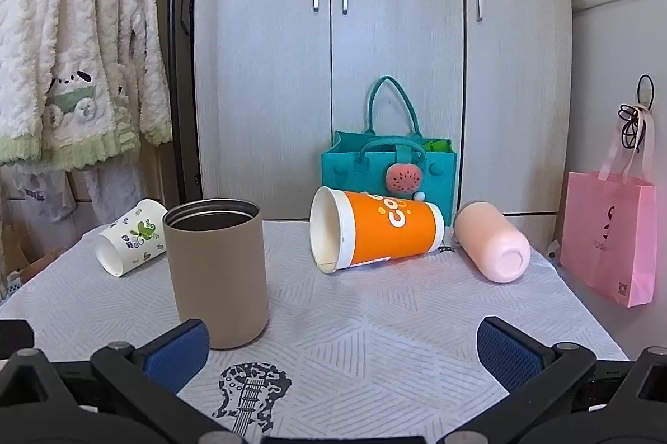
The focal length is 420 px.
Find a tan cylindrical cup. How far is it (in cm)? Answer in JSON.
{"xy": [217, 272], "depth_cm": 27.6}
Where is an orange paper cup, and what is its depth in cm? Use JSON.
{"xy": [376, 227], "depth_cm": 41.4}
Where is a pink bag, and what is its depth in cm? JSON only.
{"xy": [608, 240], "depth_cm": 79.8}
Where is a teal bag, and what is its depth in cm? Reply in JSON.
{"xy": [390, 167], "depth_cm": 86.1}
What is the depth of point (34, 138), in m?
0.573
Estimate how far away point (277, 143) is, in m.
1.036
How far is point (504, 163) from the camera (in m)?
1.095
